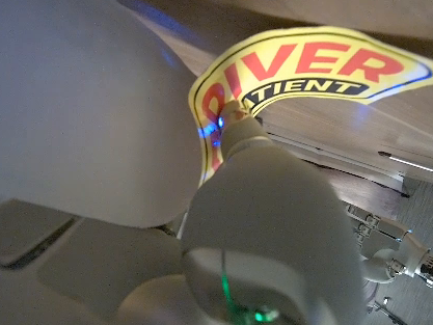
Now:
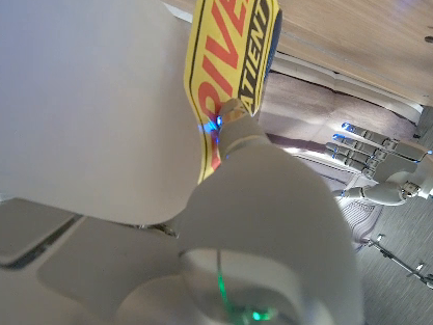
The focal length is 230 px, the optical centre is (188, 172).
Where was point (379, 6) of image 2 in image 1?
[337, 130]
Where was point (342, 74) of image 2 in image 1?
[324, 150]
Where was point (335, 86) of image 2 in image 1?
[319, 161]
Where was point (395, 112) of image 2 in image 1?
[377, 183]
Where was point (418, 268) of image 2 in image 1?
out of view
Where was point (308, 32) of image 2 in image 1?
[287, 129]
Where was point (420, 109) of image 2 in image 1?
[400, 179]
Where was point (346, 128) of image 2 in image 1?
hidden
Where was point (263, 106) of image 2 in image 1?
hidden
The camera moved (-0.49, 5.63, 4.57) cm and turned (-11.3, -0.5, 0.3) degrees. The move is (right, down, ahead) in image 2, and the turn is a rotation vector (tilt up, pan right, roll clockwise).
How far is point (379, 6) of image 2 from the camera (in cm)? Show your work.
Match in image 1: (337, 130)
Lens distortion: small, but non-square pixels can throw off triangulation
Estimated depth ≈ 26.8 cm
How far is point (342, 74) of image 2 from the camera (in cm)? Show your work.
Match in image 1: (324, 150)
Lens distortion: small, but non-square pixels can throw off triangulation
Estimated depth ≈ 73.9 cm
